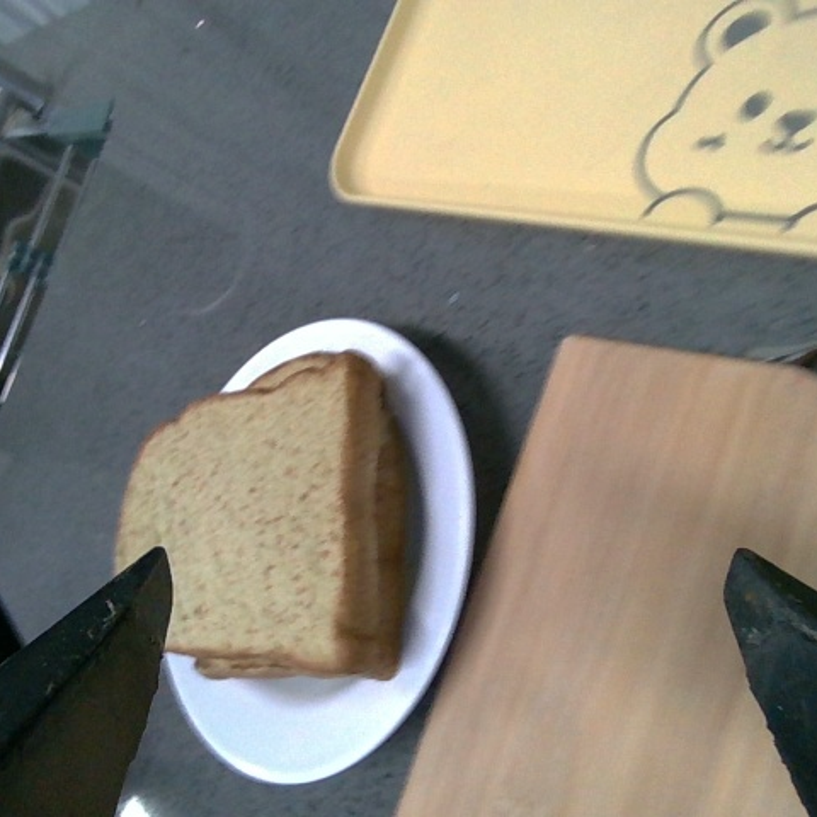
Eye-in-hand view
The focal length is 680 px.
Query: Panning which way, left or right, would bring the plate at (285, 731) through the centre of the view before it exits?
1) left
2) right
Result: 1
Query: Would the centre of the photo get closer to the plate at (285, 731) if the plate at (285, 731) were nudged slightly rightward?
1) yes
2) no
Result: 1
